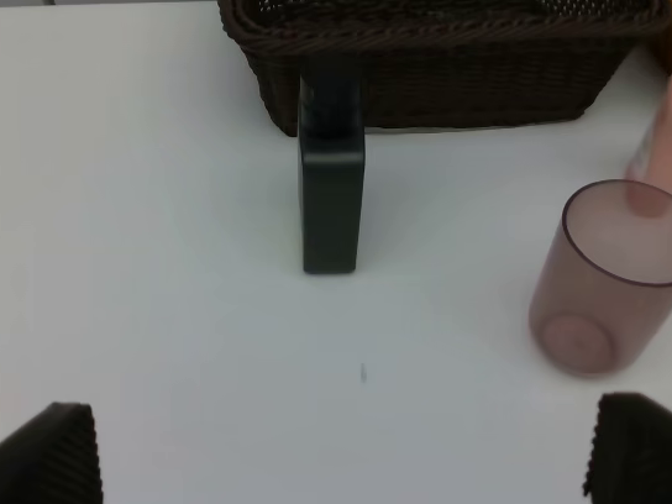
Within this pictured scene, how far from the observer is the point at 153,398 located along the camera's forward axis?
0.408 metres

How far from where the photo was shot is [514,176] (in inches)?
20.79

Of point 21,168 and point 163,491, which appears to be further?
point 21,168

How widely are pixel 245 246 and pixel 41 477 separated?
14.96 inches

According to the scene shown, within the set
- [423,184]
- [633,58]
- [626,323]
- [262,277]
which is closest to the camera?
[626,323]

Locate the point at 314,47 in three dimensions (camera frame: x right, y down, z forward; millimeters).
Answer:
(-13, -124, 453)

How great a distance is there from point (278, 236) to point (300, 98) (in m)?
0.117

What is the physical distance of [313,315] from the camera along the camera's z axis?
1.467 ft

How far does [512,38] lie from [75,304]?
0.309 metres

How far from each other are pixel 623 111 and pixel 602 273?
0.266 meters

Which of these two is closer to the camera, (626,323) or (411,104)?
(626,323)

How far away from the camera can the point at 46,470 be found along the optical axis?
101 millimetres

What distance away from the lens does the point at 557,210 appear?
1.675 feet

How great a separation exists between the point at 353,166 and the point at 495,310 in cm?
13.5

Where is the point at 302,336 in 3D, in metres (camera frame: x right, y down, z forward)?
(-0.020, 0.049, 0.438)

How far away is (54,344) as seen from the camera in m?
0.426

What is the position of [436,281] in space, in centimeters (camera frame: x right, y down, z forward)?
(6.3, 1.8, 46.8)

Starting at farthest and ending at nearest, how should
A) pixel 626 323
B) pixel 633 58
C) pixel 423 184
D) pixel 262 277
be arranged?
pixel 633 58 > pixel 423 184 > pixel 262 277 > pixel 626 323

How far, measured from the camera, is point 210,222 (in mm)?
488

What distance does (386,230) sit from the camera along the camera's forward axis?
49.1cm

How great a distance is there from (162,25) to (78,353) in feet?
1.030

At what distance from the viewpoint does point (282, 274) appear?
0.465 m

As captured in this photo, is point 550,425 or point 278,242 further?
point 278,242
